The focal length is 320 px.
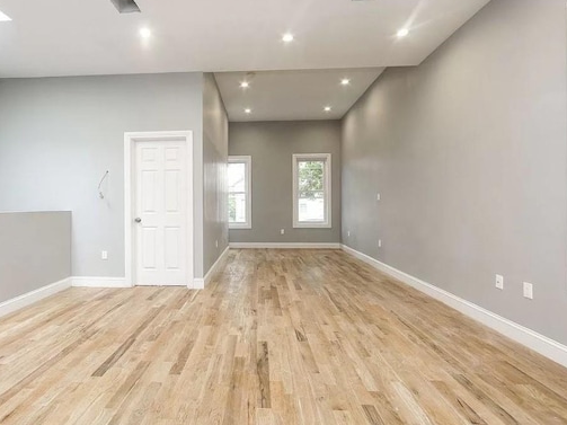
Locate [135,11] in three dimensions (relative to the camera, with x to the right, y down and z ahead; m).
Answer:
(-1.04, -1.40, 2.13)

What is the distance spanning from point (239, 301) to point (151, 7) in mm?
3013

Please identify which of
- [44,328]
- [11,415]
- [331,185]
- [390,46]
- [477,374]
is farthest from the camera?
[331,185]

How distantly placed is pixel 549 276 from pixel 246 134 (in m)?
6.66

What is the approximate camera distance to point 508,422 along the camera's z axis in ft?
5.37

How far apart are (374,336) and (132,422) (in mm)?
1815

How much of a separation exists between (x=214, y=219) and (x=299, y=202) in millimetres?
3271

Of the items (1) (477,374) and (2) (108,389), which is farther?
(1) (477,374)

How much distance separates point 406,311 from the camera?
3234 millimetres

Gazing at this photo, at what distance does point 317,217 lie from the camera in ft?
26.6

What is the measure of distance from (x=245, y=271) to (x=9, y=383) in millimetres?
3556

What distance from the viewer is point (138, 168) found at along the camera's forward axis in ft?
13.3

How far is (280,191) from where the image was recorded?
8.01 m

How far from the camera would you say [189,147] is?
3.97 meters

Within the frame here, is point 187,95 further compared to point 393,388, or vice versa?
point 187,95

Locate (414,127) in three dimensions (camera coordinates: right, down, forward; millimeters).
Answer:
(1608, -1060, 4133)

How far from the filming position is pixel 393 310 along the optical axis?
3.26 m

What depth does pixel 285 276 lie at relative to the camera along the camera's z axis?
4.79m

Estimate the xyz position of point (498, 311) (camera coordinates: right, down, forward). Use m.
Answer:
(1.70, 0.79, 2.75)

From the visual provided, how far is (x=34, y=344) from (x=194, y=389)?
4.80 ft

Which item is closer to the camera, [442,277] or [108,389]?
[108,389]

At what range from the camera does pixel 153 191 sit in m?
4.09

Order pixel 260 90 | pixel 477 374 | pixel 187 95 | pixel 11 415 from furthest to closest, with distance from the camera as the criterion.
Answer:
pixel 260 90 → pixel 187 95 → pixel 477 374 → pixel 11 415
